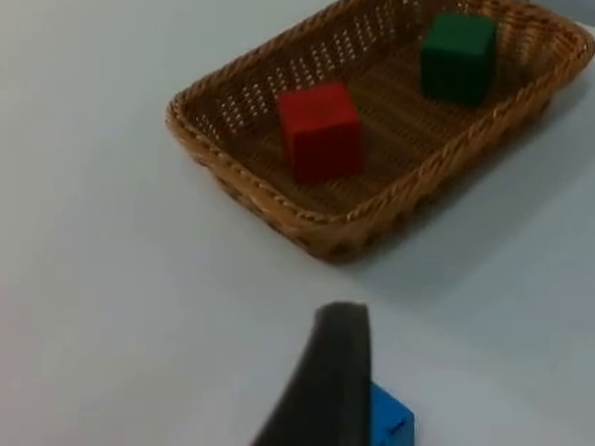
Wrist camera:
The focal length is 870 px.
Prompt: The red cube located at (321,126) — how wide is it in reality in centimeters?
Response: 5 centimetres

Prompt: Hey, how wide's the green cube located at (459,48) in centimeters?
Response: 6 centimetres

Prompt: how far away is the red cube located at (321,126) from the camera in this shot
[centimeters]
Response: 60 centimetres

